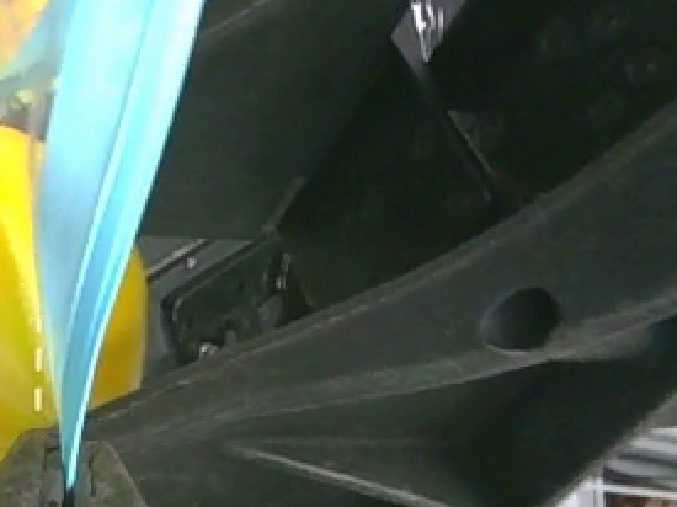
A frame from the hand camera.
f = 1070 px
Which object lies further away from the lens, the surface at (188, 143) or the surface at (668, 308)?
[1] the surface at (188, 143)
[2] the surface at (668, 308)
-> 1
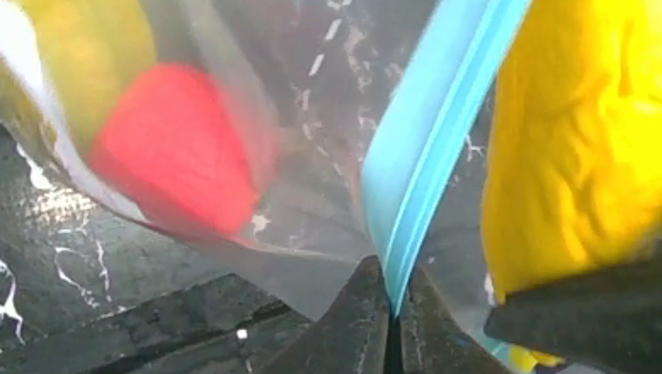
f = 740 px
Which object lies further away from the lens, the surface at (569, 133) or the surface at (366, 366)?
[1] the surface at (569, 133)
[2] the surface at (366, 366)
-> 1
